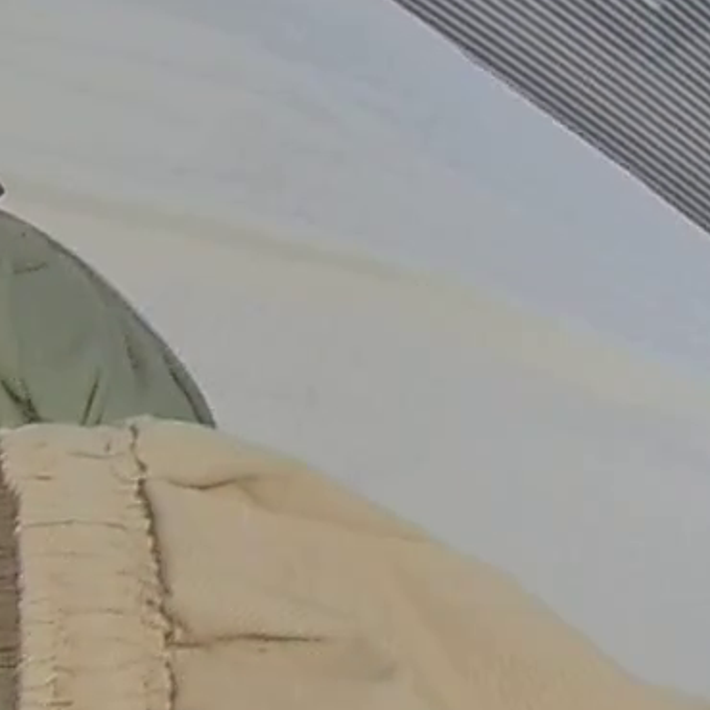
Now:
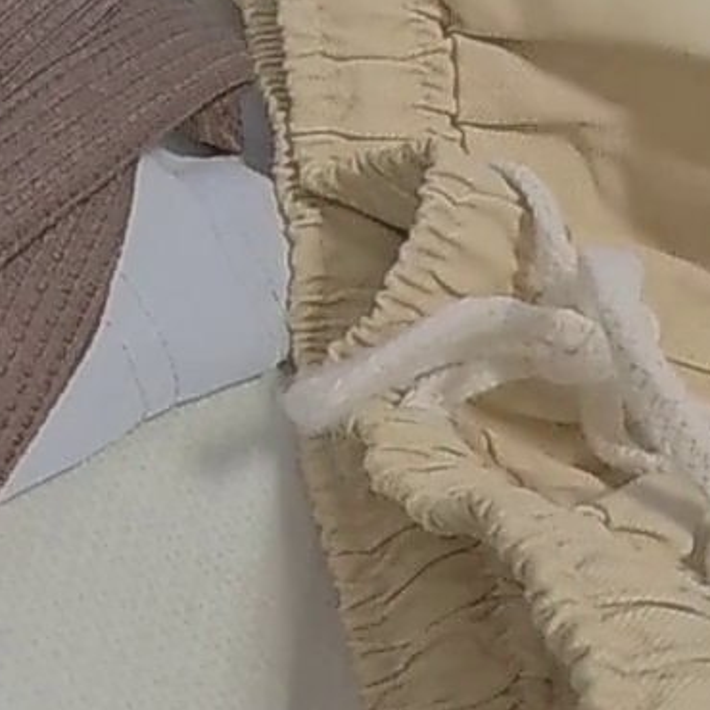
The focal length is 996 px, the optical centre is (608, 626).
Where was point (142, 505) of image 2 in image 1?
out of view
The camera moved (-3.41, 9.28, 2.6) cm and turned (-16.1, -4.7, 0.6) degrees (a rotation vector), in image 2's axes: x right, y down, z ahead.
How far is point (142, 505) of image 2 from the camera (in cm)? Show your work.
Match in image 1: out of view, so can't triangulate
Estimated depth ≈ 12.3 cm
